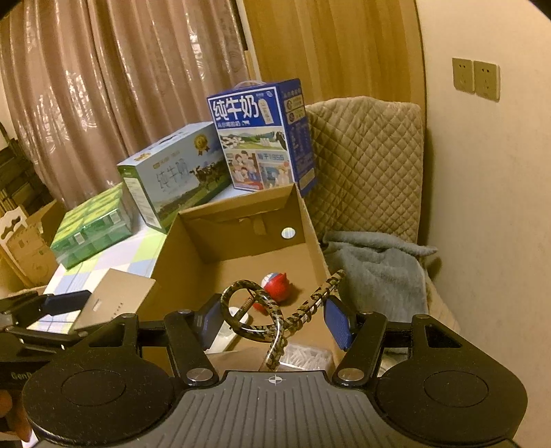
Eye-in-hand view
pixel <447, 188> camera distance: 66.3 centimeters
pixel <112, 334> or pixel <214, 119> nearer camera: Pixel <112, 334>
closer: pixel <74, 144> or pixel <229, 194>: Pixel <229, 194>
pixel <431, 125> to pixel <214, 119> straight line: 65.4 centimeters
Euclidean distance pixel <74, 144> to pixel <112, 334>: 192.8 centimeters
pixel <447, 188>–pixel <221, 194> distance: 69.6 centimeters
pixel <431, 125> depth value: 64.6 centimeters
